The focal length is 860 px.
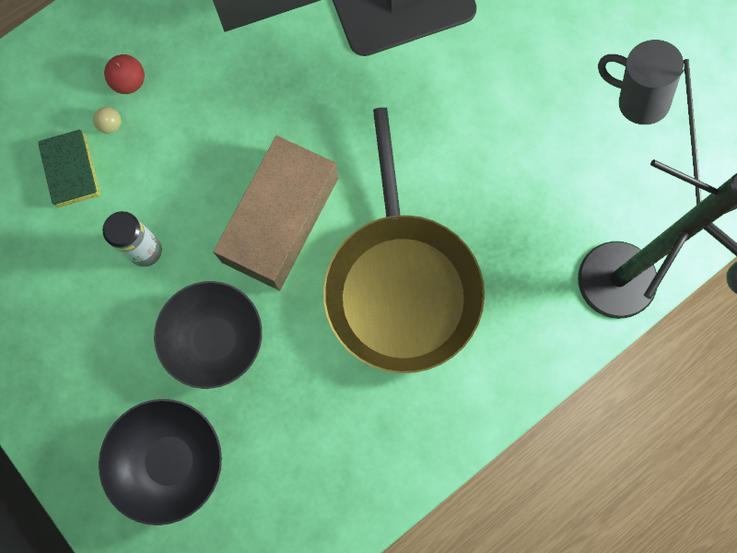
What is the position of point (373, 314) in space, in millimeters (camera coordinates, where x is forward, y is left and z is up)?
(1315, -8, -58)

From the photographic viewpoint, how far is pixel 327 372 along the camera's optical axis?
1.302 metres

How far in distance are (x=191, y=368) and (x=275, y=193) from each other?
11.48 inches

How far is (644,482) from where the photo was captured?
6.847 feet

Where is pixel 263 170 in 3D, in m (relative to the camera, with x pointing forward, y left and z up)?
(1.290, 0.157, 0.160)

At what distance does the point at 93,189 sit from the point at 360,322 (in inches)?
18.35

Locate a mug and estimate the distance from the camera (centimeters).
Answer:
(646, 80), 101.8 centimeters

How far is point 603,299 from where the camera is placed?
1.304 metres

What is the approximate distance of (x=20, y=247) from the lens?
4.429 ft

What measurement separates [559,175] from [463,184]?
15.2 cm

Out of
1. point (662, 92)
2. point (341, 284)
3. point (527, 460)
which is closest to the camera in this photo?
point (662, 92)

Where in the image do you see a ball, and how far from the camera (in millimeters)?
(107, 120), 1349 millimeters

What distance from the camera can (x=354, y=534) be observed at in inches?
49.32

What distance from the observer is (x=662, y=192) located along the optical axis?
135.2 cm

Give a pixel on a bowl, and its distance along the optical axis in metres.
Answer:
[207, 335], 1.312 metres

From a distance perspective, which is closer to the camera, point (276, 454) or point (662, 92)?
point (662, 92)

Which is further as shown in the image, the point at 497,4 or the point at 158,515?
the point at 497,4

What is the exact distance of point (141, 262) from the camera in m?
1.306

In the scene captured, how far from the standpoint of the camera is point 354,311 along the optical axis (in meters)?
1.317

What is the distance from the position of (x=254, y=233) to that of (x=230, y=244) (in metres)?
0.039

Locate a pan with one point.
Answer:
(403,284)
